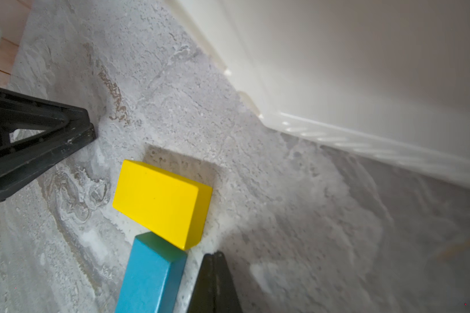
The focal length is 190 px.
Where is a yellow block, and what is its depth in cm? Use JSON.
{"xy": [160, 198], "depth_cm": 10.3}
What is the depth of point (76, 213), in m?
0.169
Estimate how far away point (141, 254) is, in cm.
10.6
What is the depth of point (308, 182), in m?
0.085
